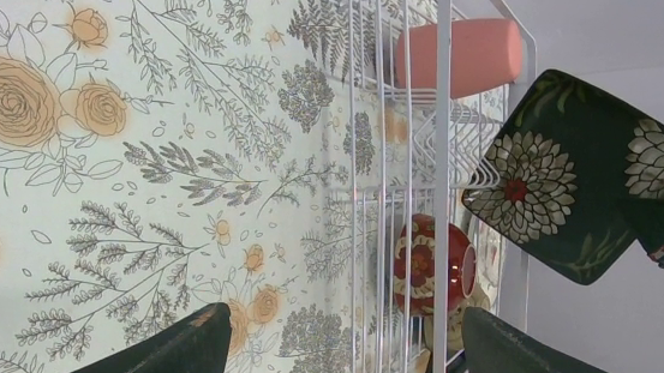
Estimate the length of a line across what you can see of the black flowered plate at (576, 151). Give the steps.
Actual span ≈ 19.3 cm
Edge pixels: (526, 251), (627, 104)
Span in the image = sqrt((627 - 526)^2 + (251 - 104)^2) = 178 px
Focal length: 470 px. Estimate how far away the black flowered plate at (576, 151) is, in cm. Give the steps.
Distance from the camera = focal length * actual span / span in the image = 470 * 19.3 / 178 = 51.0 cm
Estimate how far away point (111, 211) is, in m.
0.251
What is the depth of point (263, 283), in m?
0.357
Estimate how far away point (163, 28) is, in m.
0.270
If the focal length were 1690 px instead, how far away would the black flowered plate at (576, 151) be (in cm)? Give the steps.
Distance from the camera = focal length * actual span / span in the image = 1690 * 19.3 / 178 = 183.2 cm
